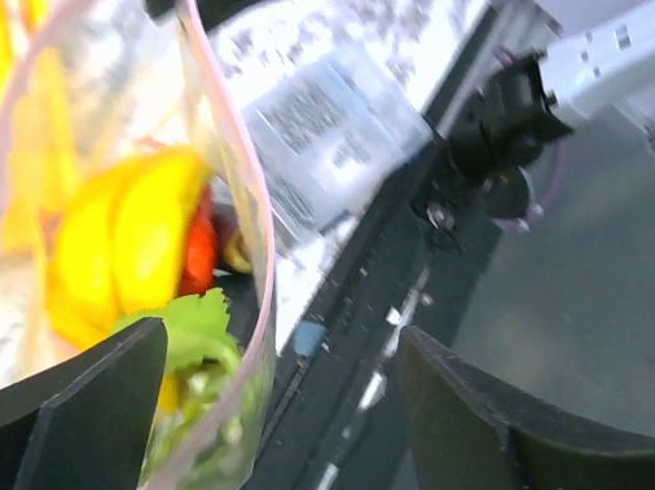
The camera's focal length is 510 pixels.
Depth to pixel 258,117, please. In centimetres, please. 51.5
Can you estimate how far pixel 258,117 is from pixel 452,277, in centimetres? 26.5
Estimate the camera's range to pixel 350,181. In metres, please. 0.535
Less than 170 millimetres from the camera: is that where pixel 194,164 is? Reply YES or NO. NO
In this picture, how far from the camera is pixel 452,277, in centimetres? 55.5
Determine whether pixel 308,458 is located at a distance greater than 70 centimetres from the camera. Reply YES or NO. NO
